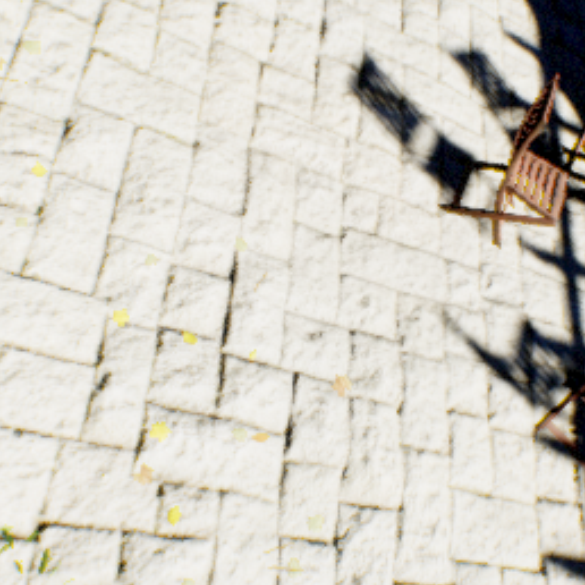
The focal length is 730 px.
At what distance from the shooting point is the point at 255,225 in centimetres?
465

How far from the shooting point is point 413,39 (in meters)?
6.15

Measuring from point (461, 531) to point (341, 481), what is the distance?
89 centimetres

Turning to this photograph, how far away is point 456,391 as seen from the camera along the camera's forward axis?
487 cm

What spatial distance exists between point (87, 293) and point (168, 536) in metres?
1.33

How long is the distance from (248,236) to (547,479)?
8.68 ft

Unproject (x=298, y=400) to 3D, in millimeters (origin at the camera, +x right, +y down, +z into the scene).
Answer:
(52, 630, 4304)

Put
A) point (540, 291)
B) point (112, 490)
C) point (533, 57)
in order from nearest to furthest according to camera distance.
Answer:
1. point (112, 490)
2. point (540, 291)
3. point (533, 57)

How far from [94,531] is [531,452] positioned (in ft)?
9.73

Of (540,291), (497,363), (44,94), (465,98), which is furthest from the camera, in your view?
(465,98)

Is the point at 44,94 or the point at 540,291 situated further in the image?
the point at 540,291

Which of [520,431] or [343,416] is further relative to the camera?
[520,431]

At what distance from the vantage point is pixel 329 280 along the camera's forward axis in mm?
4751

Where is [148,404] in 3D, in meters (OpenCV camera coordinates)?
(-0.74, 0.59, 3.90)

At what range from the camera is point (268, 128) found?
502 cm

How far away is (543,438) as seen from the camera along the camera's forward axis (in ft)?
16.6

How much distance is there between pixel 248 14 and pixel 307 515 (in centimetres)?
356

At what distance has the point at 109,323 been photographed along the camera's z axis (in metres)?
3.98

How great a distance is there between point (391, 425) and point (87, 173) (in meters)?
2.36

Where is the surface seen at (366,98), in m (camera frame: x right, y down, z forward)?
(0.59, -1.51, 5.59)

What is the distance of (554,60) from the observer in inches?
279

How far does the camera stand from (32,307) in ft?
12.6

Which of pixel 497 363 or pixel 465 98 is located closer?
pixel 497 363
